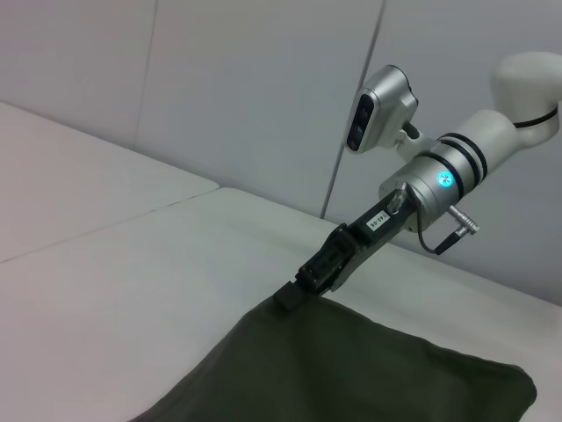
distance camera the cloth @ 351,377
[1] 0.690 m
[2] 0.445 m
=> 2
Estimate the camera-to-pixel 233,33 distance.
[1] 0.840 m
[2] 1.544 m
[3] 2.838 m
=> 1
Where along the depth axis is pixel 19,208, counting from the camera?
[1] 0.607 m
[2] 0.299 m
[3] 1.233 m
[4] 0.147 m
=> 1
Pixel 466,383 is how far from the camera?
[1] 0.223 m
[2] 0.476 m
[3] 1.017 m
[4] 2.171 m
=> 2
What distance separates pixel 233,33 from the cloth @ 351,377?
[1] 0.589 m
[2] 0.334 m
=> 1
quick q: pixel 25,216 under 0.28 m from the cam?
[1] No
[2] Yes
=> 1
